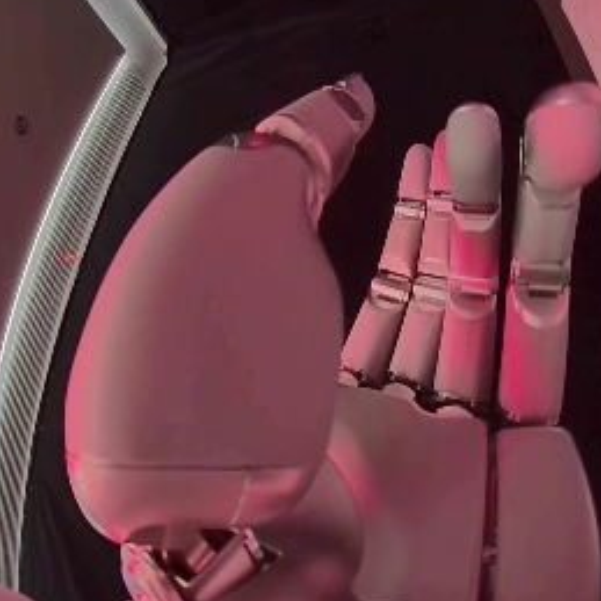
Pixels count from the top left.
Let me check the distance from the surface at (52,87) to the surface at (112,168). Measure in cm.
Somewhere around 44.2cm.
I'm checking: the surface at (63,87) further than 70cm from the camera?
Yes
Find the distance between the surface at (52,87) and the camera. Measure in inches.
41.2in, roughly.
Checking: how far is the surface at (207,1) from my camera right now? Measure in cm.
Depth: 130.8cm.
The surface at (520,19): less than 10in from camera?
No
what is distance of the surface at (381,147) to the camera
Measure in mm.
Roughly 684mm.
